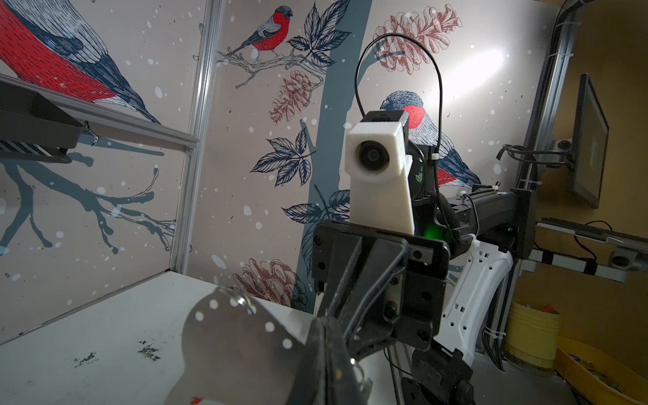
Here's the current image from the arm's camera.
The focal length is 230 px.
<question>Please estimate how far the surface at x=100, y=117 lies from the surface at x=94, y=120. I need it in cm. Return JSON.</question>
<answer>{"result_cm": 1.3}</answer>
<question>From where the camera stands, is the surface at x=100, y=117 or the surface at x=132, y=251 closer? Return JSON.</question>
<answer>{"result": "surface at x=100, y=117"}</answer>
<question>Distance of the surface at x=577, y=50 relative to the surface at x=132, y=251? I need it in cm. Return JSON.</question>
<answer>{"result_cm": 132.7}</answer>
<question>Tell me the distance between the surface at x=314, y=103 and the surface at x=134, y=228. I need it in cm. Return JSON.</question>
<answer>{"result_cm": 62.8}</answer>
<question>Camera-wise, the surface at x=134, y=228 or the surface at x=94, y=120, which is closer? Return JSON.</question>
<answer>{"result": "surface at x=94, y=120"}</answer>
<question>What is the distance between the camera and the surface at x=577, y=50? I need it in cm. Return JSON.</question>
<answer>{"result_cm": 60.1}</answer>
<question>what depth is the surface at x=314, y=103 at
I need it in cm. Return JSON.</question>
<answer>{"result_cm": 70.3}</answer>
<question>From where this photo was taken, how far away is the surface at x=135, y=231? I need it in cm. Return JSON.</question>
<answer>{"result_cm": 65.4}</answer>
